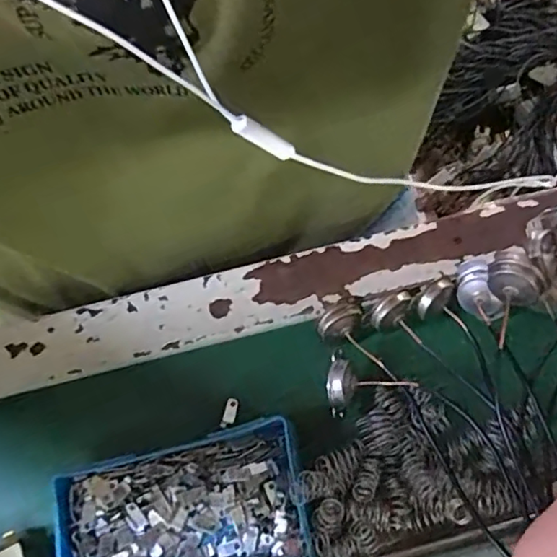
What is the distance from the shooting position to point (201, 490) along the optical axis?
29.4 cm

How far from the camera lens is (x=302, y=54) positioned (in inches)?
10.08

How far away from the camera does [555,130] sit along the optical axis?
686 millimetres

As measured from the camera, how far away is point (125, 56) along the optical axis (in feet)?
0.805

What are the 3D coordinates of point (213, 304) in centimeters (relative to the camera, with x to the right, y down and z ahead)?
(-3.1, 1.7, 33.3)

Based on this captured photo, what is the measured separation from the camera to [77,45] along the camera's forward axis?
240 mm

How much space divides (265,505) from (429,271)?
150mm

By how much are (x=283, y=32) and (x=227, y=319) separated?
152mm

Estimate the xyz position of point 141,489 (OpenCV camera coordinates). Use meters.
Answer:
(-0.062, 0.105, 0.295)

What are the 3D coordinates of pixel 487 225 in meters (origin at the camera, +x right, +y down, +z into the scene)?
(0.122, -0.029, 0.313)

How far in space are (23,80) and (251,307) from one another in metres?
0.145

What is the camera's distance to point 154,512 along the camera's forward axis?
29.3 centimetres

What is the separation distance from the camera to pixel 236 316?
0.328m

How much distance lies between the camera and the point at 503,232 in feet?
1.015

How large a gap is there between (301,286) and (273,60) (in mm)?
121

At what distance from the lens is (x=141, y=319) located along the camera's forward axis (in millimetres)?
338
